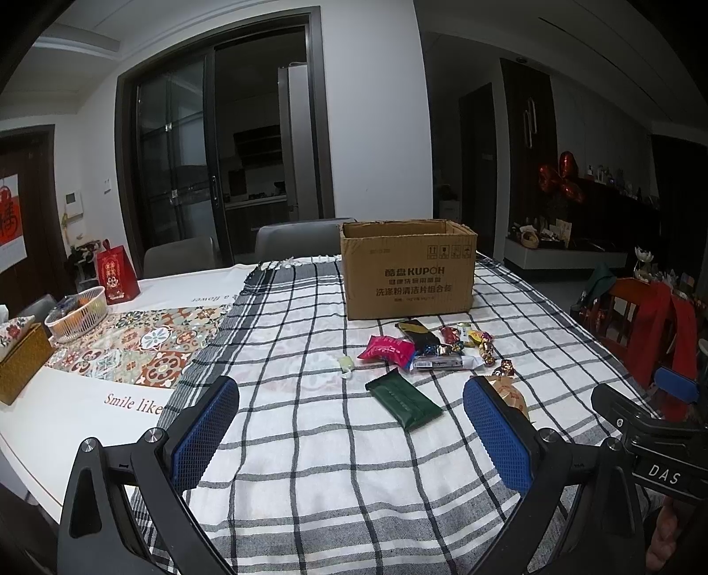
(1) Need the closer of the spot at pixel (x=132, y=370) and the spot at pixel (x=468, y=85) to the camera.
Solution: Pretty sure it's the spot at pixel (x=132, y=370).
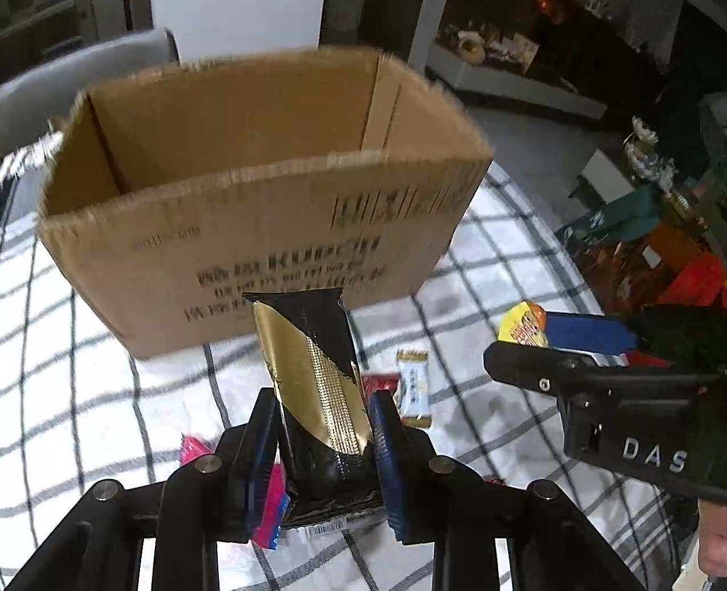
(2) Need the closer of the spot at pixel (x=554, y=130) and the spot at pixel (x=179, y=394) to the camera.
Solution: Pretty sure it's the spot at pixel (x=179, y=394).
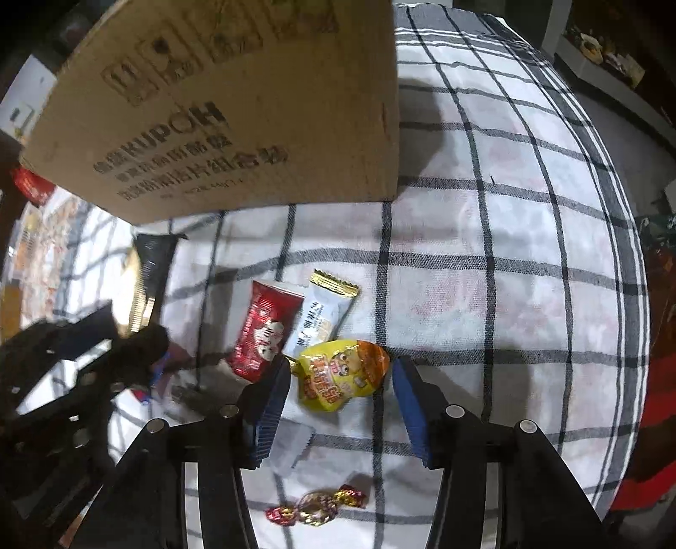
(3) Need the closer of the spot at pixel (x=444, y=163) and the spot at pixel (x=286, y=97) to the camera.
Solution: Pretty sure it's the spot at pixel (x=286, y=97).
